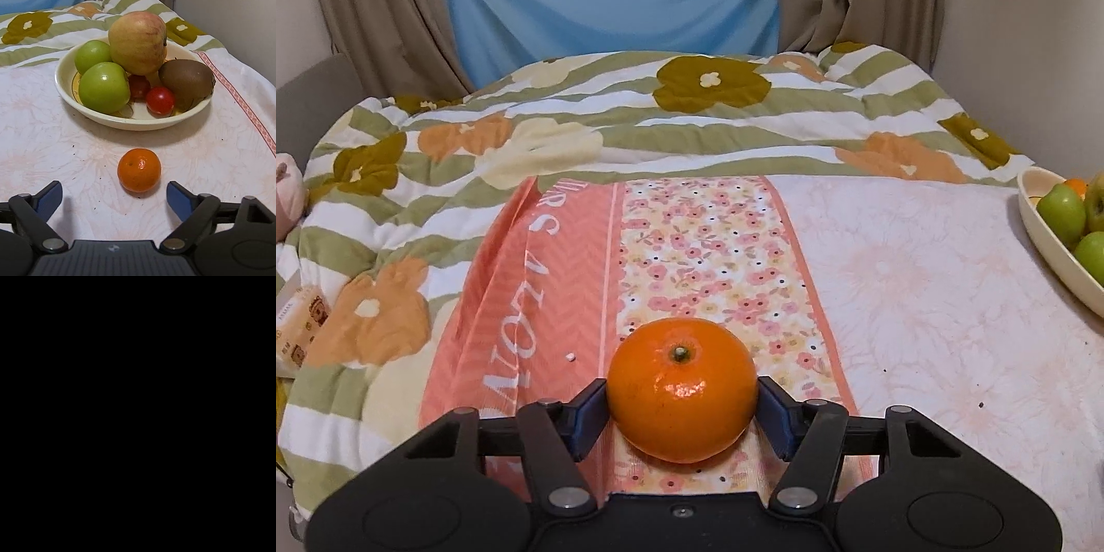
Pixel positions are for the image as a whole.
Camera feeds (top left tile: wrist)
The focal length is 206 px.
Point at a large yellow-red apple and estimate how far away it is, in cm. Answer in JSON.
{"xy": [137, 43], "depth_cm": 18.2}
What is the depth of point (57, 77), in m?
0.23
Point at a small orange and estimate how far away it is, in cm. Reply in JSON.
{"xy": [138, 171], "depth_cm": 16.0}
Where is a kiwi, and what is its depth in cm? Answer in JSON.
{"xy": [186, 83], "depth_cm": 19.8}
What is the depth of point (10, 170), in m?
0.19
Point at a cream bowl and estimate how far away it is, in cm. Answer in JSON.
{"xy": [109, 120], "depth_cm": 18.6}
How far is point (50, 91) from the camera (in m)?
0.26
